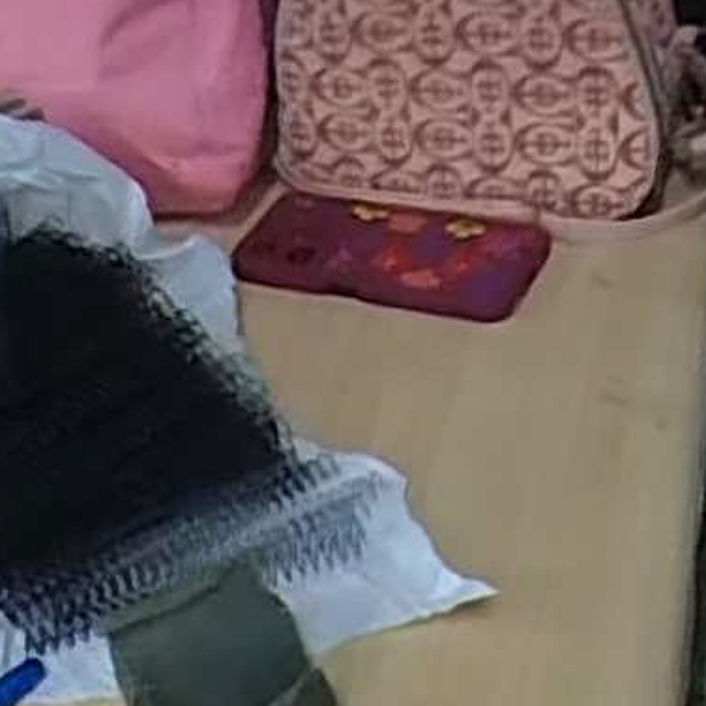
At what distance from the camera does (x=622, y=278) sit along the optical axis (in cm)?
75.4

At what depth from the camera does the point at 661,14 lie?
0.75 meters

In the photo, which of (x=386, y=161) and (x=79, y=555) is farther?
(x=386, y=161)

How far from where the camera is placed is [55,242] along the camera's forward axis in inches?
28.41

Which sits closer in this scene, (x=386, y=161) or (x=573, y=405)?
(x=573, y=405)

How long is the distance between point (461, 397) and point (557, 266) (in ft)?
0.42

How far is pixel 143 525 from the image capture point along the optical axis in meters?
0.61

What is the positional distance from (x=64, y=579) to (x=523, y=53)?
0.38 meters

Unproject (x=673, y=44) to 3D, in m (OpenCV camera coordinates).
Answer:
(0.173, -0.165, 0.756)

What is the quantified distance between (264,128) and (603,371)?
26.5 cm

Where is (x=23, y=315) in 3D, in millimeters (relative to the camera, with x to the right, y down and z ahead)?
(-160, -18, 672)

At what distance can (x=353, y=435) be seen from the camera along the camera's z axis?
671 millimetres

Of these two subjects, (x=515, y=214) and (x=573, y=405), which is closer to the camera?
(x=573, y=405)

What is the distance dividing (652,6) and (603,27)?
0.115ft

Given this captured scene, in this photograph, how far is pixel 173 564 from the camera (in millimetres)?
601

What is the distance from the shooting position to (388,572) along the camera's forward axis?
59.0 cm

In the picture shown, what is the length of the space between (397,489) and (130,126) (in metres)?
0.29

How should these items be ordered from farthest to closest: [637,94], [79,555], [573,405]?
[637,94]
[573,405]
[79,555]

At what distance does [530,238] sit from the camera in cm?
78.2

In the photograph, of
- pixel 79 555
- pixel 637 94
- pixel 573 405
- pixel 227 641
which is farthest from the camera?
pixel 637 94

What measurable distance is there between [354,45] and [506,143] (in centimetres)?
10.1

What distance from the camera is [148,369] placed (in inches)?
25.90

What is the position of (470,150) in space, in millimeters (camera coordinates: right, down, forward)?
(68, -115, 800)
